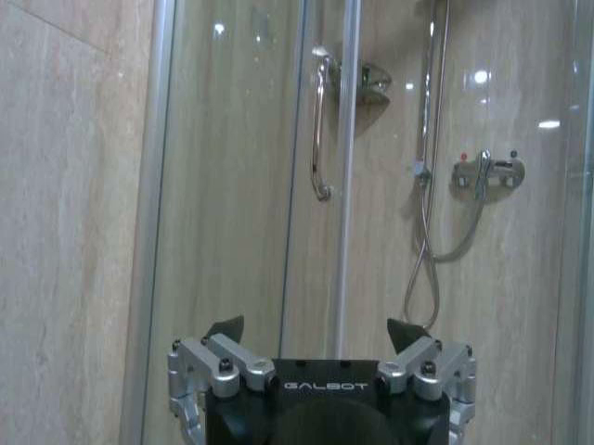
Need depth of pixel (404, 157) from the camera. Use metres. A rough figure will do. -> Roughly 1.21 m from the viewpoint.
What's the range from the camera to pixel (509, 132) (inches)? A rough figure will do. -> The camera is 41 in from pixel (509, 132).
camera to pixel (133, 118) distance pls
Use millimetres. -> Somewhere near 639 mm.
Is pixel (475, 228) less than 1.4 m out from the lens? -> Yes
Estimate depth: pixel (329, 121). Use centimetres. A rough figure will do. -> I'd say 46 cm.
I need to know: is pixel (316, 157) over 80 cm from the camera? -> No
